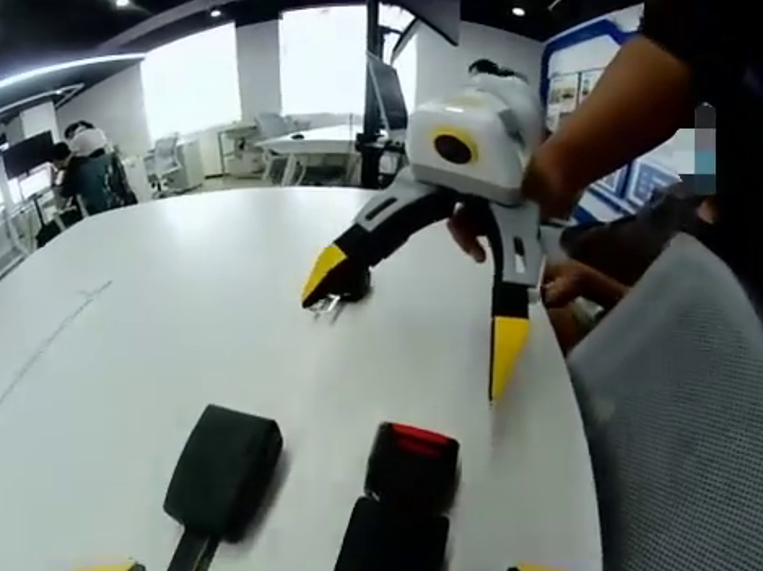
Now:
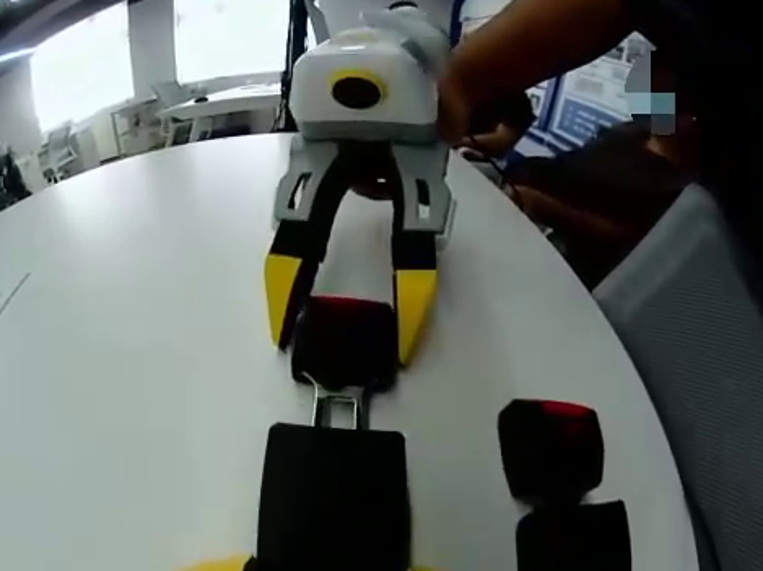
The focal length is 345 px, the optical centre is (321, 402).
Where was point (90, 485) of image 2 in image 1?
[130, 412]
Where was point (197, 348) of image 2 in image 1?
[222, 349]
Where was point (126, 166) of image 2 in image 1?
[229, 197]
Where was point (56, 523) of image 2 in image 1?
[101, 429]
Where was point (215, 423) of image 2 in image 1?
[214, 393]
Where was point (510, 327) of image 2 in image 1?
[457, 370]
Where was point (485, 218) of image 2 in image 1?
[494, 280]
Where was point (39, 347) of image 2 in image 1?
[125, 327]
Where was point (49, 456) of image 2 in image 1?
[112, 392]
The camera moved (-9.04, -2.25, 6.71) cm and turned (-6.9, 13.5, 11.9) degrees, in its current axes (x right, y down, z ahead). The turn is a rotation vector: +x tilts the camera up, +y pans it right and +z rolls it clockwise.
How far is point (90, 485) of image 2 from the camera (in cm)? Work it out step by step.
Same point in image 1: (130, 412)
Lens distortion: too large to triangulate
Estimated depth ≈ 13.8 cm
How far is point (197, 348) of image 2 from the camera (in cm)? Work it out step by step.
Same point in image 1: (222, 349)
Lens distortion: small
Corrected for the turn = (222, 349) rotated by (6.9, -13.5, -11.9) degrees = (107, 331)
Disparity in x = 107 - 197 = -90 px
Pixels from centre = 107 - 321 = -214 px
Depth = (focal length · move right - pixels from centre · move ahead) / disparity = (345 · (-9.04) - (-214) · 6.71) / (-90) = (-3118.8 - (-1435.94)) / (-90) = -1682.86 / (-90) = 18.7 cm
